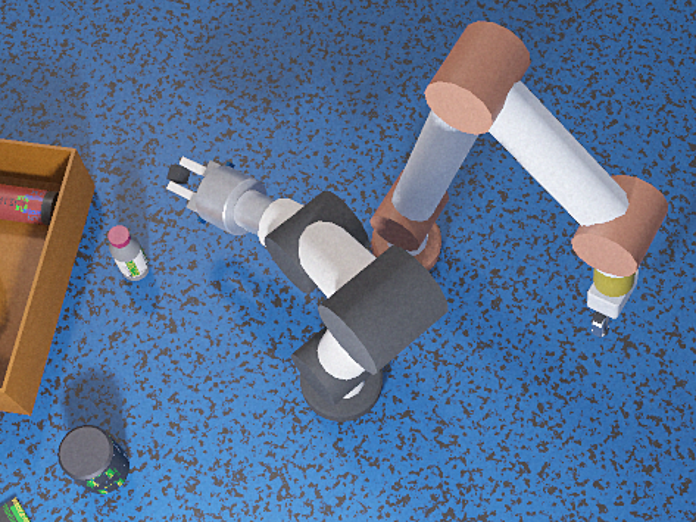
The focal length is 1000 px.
[INFO] the can located at 93,459/the spot at pixel 551,102 farther from lens: the spot at pixel 551,102
[INFO] the spot at pixel 555,138 or the bottle located at 128,253 in front: the spot at pixel 555,138
[INFO] est. distance the bottle located at 128,253 to the can located at 93,459: 1.0 feet
